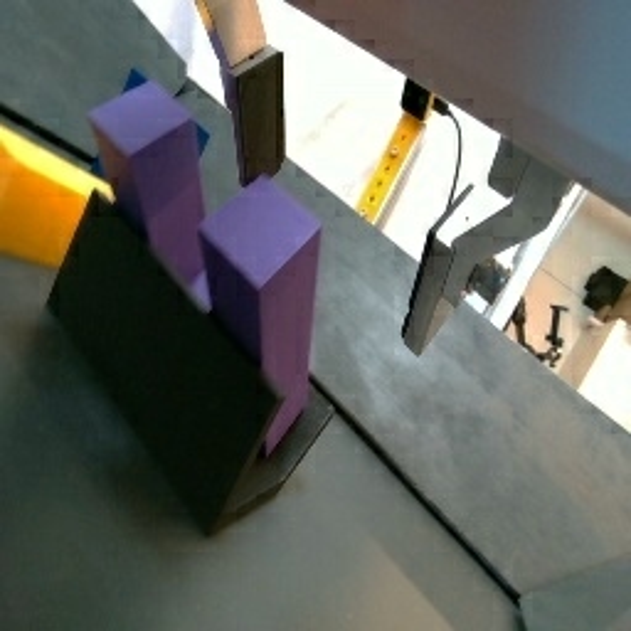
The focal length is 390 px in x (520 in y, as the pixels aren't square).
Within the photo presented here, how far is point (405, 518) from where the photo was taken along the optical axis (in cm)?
28.3

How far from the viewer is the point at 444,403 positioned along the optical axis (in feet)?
1.250

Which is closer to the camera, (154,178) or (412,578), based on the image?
(154,178)

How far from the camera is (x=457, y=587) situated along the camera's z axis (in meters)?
0.252

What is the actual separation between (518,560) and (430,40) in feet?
1.119

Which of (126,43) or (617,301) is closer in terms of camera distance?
(126,43)

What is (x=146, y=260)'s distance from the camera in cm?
16.2

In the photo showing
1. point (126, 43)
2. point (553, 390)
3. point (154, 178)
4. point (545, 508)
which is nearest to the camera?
point (154, 178)

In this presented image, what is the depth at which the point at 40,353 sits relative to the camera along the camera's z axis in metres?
0.155

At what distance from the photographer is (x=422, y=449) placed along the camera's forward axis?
35.3 centimetres

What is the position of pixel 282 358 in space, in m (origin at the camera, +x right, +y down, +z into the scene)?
(-0.010, 0.012, 0.153)

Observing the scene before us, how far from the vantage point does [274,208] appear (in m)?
0.134

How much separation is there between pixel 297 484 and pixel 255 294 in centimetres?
12.1

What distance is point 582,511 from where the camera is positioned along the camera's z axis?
1.121 feet

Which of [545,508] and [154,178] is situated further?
[545,508]

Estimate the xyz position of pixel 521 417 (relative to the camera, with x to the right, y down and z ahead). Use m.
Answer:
(0.213, 0.075, 0.383)

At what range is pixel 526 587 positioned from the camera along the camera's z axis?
304 mm

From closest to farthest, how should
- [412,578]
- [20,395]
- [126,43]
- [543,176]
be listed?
[543,176], [20,395], [412,578], [126,43]

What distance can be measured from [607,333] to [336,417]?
3982 mm

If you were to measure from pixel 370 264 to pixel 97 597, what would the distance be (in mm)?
402

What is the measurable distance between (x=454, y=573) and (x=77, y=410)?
0.250 meters

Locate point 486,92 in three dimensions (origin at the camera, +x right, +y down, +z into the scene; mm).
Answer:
(33, -31, 70)

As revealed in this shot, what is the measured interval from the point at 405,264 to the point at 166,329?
1.208 ft
